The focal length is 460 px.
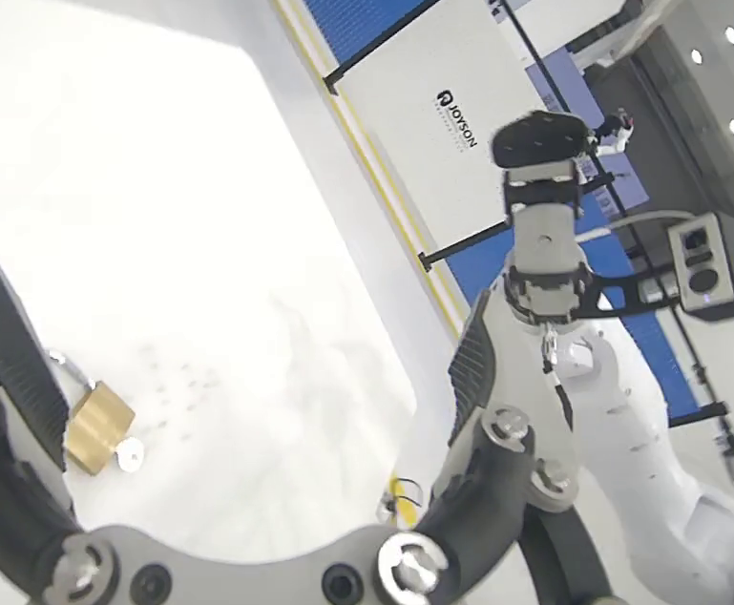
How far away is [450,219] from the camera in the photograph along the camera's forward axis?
310.3 centimetres

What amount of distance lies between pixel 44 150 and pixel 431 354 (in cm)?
278.1

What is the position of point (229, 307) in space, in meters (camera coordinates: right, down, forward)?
(-0.125, 0.006, 0.411)

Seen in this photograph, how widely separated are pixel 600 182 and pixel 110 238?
2908 mm

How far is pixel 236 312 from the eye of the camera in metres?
0.416

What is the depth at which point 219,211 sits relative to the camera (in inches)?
17.56

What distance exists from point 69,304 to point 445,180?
9.676ft

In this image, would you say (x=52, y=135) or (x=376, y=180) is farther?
(x=376, y=180)

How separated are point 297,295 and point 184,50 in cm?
32.1

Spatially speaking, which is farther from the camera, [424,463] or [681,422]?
[681,422]

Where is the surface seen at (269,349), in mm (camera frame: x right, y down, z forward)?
(-94, 47, 446)

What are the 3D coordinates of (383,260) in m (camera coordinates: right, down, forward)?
(0.095, -0.259, 2.853)

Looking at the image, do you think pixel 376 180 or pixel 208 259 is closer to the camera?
pixel 208 259

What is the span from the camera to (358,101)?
301.3cm

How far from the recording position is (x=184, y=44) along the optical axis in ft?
1.609

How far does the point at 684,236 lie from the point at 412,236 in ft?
9.603

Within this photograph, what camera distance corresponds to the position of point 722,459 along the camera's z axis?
3.161 meters

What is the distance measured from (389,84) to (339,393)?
280.6 centimetres

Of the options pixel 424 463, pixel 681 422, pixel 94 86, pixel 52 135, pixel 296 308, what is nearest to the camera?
pixel 52 135

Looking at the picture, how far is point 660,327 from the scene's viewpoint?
9.497ft

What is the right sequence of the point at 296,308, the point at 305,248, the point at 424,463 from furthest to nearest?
the point at 424,463, the point at 305,248, the point at 296,308

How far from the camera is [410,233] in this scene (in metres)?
3.244

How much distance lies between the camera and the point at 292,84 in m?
2.629
